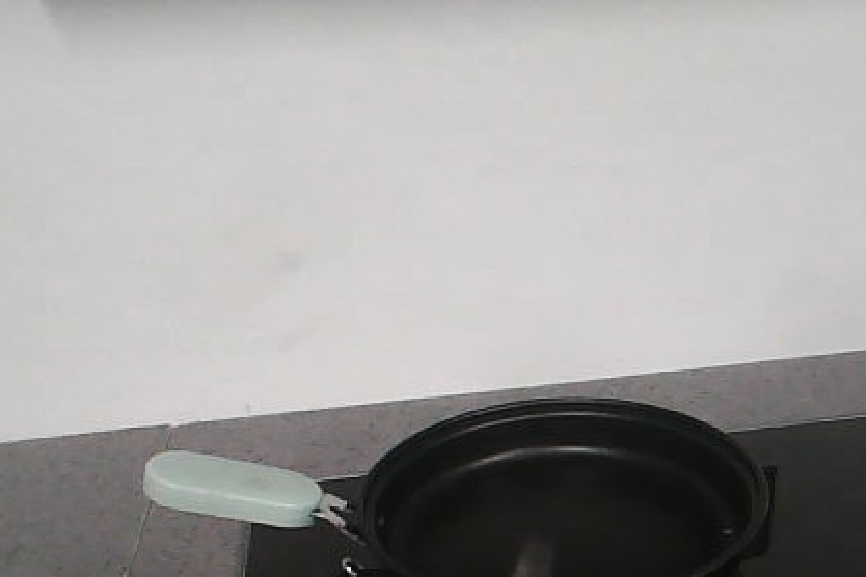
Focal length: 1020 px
Operator: Depth estimate for the pale green handle seen at (x=194, y=482), please. A rough figure will do.
Robot: 38cm
Operator: how long is the thing, the pale green handle seen at (x=194, y=482)
A rough figure will do.
Robot: 6cm
Operator: I'm wondering how far the black frying pan seen at (x=646, y=503) is from the pale green handle seen at (x=194, y=482). A rough figure will do.
Robot: 19cm
